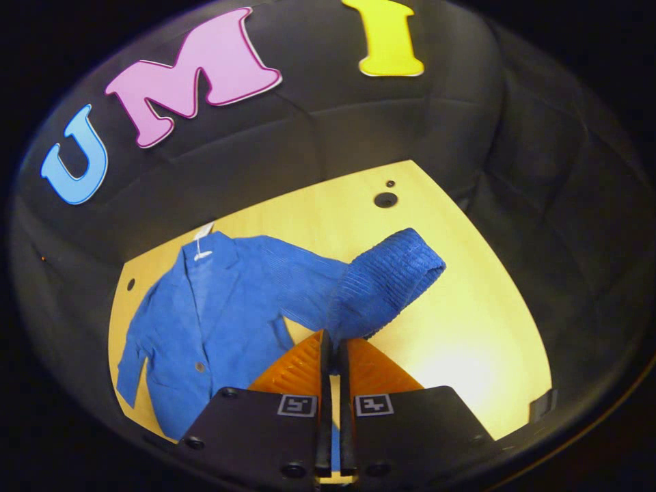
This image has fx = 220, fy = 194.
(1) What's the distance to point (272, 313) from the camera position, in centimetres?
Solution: 35 centimetres
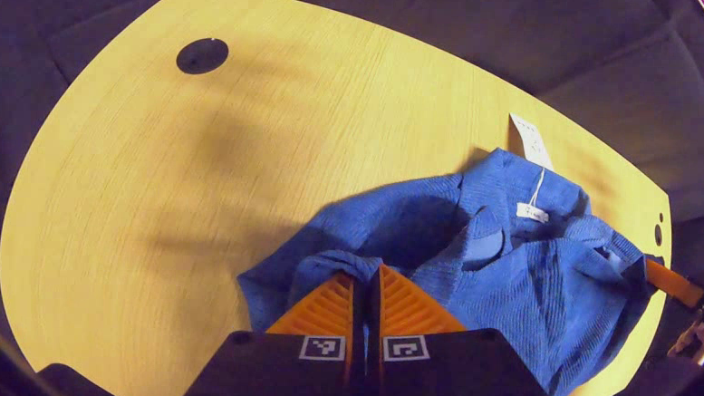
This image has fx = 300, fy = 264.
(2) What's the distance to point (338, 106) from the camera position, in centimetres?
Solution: 26 centimetres
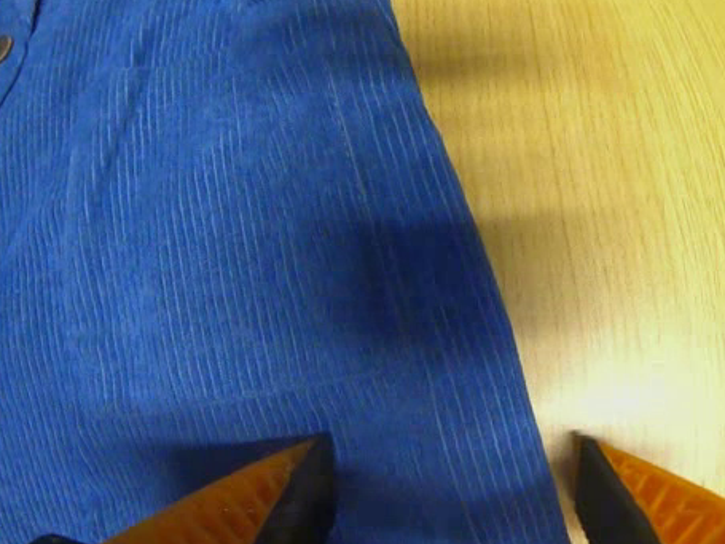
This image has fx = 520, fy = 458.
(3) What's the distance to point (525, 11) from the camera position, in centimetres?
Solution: 16 centimetres
